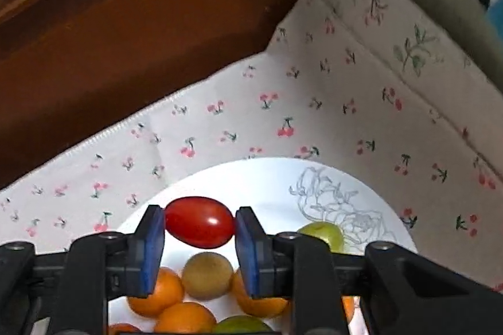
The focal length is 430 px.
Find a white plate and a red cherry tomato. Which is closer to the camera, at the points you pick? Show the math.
White plate: pixel (290, 194), depth ≈ 24.8 cm
Red cherry tomato: pixel (198, 220), depth ≈ 14.4 cm
Depths: 14.4 < 24.8
Answer: red cherry tomato
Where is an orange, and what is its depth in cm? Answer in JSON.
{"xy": [169, 290], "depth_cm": 21.7}
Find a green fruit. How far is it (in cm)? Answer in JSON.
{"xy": [239, 323], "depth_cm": 18.3}
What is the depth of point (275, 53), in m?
0.35
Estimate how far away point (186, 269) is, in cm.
22.2
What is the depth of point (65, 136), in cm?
43.5
